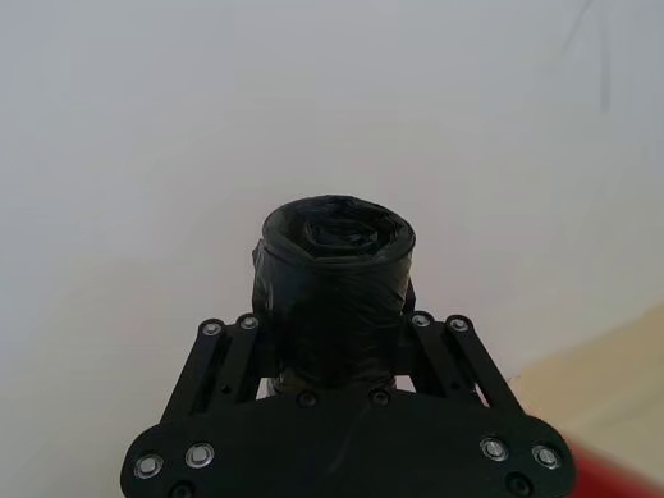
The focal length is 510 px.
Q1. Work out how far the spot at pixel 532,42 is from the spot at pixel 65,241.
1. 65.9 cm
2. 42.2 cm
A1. 2

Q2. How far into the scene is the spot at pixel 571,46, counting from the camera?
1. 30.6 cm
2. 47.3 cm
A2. 2

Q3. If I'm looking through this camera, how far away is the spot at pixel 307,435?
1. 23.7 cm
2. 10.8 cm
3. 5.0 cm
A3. 2

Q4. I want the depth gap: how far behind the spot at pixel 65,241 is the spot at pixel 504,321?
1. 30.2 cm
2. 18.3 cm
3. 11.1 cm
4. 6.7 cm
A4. 2

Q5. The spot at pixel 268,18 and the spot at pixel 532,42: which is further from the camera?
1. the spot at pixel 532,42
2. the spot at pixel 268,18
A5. 1

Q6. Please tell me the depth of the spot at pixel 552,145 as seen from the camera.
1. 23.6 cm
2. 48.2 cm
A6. 2

